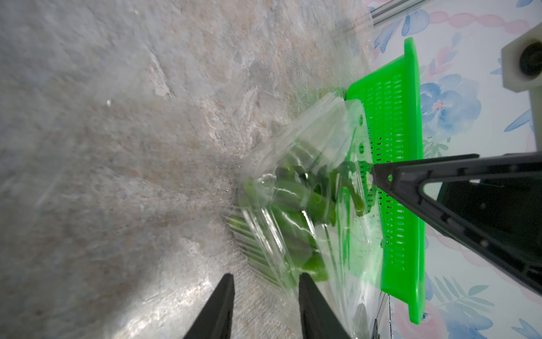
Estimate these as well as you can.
Operator: Give the two-axis move, ignoring depth, that centers the gripper on the green basket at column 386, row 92. (in inches) Roughly is fine.
Robot: 7 inches right and 2 inches up in the tool frame.
Operator: In the approach direction, what's the distance between the fingertips and the green basket (inches)? Roughly is fine.
Robot: Something like 9 inches.
